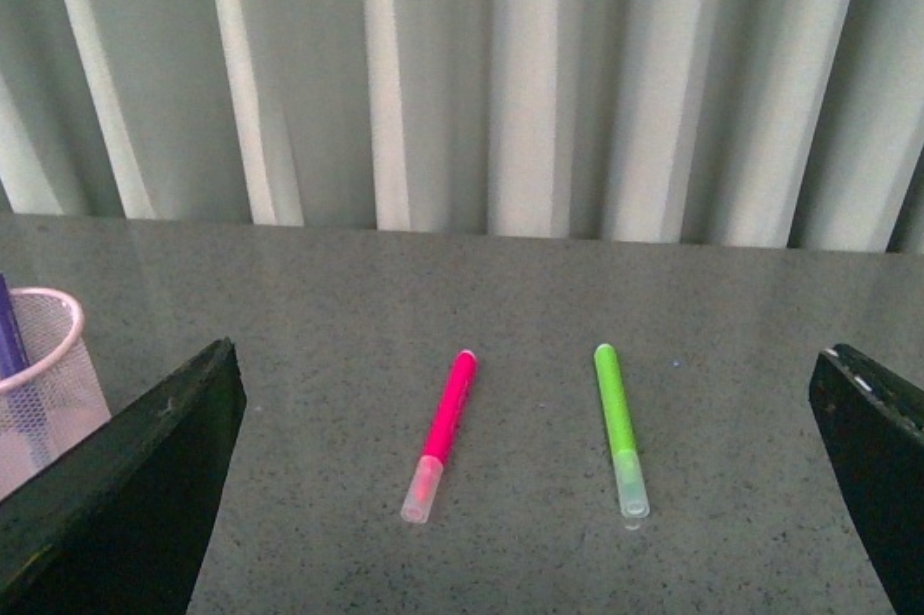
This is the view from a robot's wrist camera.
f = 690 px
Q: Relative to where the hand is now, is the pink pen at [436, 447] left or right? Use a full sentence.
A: To center on the pink pen at [436, 447], the arm must translate left.
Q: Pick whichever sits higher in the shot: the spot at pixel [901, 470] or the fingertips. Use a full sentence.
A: The fingertips are higher in the shot.
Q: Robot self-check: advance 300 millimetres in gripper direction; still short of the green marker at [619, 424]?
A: no
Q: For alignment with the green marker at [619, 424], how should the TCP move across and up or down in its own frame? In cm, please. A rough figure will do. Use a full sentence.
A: The alignment correction needed for the green marker at [619, 424] in the gripper's own frame is 9 centimetres right and 26 centimetres down.
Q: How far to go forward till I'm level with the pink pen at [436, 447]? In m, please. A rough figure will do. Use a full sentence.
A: The pink pen at [436, 447] lies ahead of the gripper tips, along the gripper axis, by 0.21 metres.
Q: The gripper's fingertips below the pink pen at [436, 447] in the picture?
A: No.
